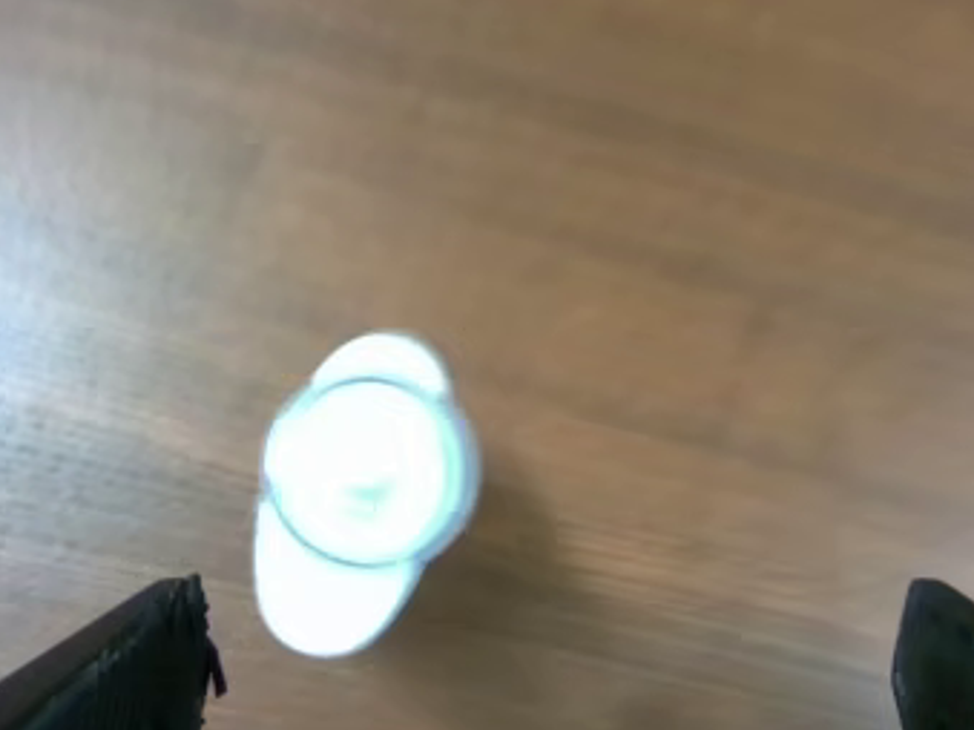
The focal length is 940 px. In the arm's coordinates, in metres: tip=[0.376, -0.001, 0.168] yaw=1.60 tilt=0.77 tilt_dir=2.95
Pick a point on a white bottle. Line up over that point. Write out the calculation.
White bottle: pixel (369, 492)
Where the gripper would land: (422, 593)
Error right in the image ≈ -0.018 m
Error up in the image ≈ 0.018 m
Image right, in the arm's axes = (cos(yaw), sin(yaw)) = (cos(1.60), sin(1.60)) = (-0.029, 1.000)
Image up, in the arm's axes = (-sin(yaw), cos(yaw)) = (-1.000, -0.029)
Move = error right × image right + error up × image up = -0.018 × (-0.029, 1.000) + 0.018 × (-1.000, -0.029) = (-0.017, -0.019) m
Target = tip + move = (0.376, -0.001) + (-0.017, -0.019) = (0.359, -0.020) m
Length of the move = √((-0.017)² + (-0.019)²) = 0.025 m
Lined up before moving (within 0.02 m)? 0.025 ≥ 0.02, so no
